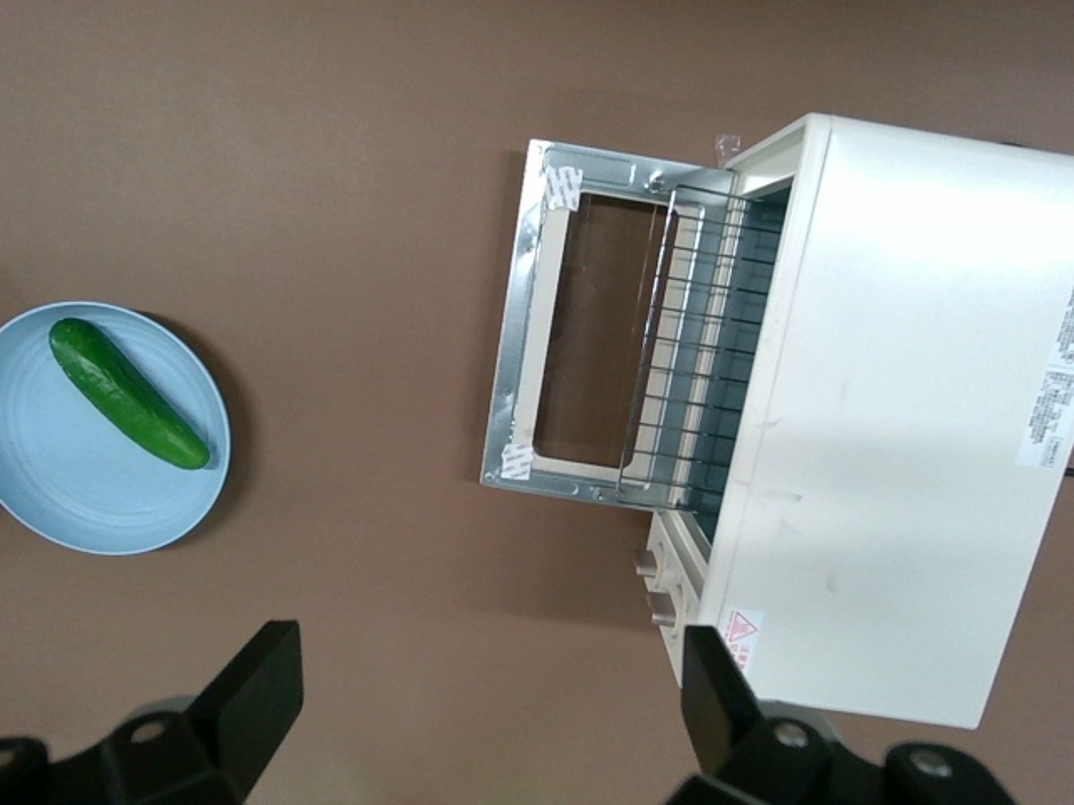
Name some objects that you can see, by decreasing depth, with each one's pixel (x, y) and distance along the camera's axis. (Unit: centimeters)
light blue plate: [67, 475], 57.8 cm
green cucumber: [83, 351], 52.5 cm
metal wire rack: [717, 250], 51.8 cm
white toaster oven: [831, 366], 37.0 cm

